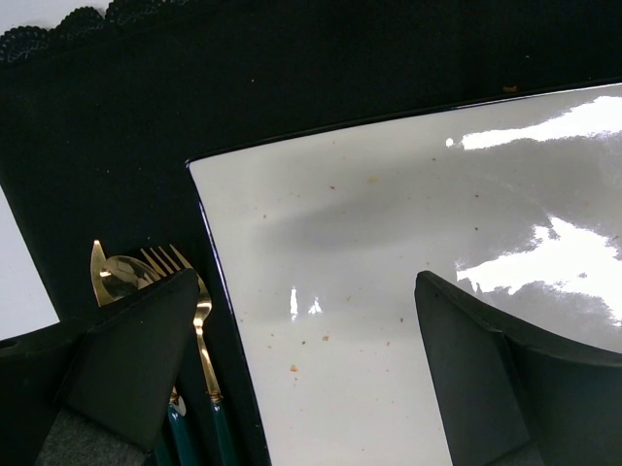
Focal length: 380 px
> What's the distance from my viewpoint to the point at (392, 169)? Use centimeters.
Somewhere near 18.3 centimeters.
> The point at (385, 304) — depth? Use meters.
I'd estimate 0.205 meters.
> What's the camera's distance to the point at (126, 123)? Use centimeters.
Looks like 20.2 centimeters.
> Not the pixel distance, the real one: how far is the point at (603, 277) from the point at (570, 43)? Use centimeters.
Approximately 11.0 centimeters.
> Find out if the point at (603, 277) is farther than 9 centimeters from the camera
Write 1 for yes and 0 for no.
1
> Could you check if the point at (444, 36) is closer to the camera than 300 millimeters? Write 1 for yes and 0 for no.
1
